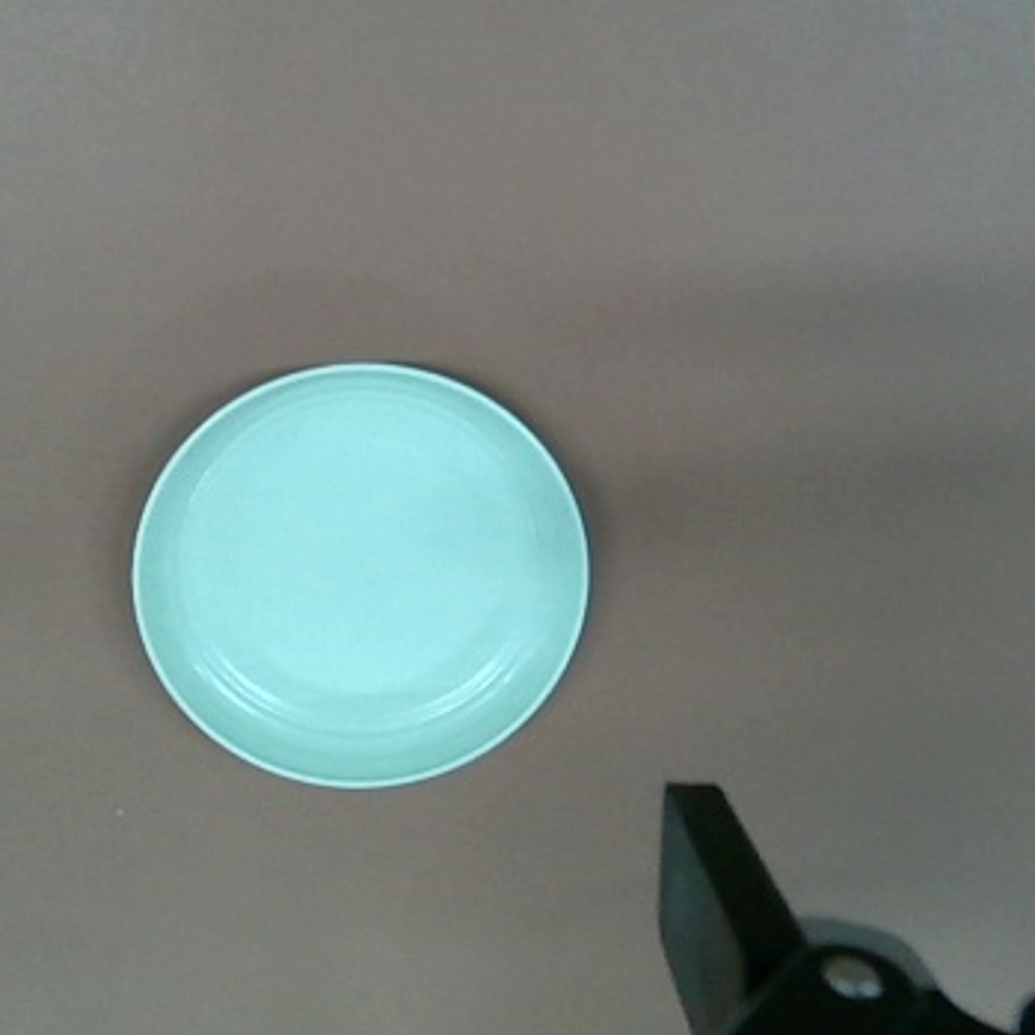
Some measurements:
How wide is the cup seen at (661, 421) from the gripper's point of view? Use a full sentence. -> The camera can't see the cup from here.
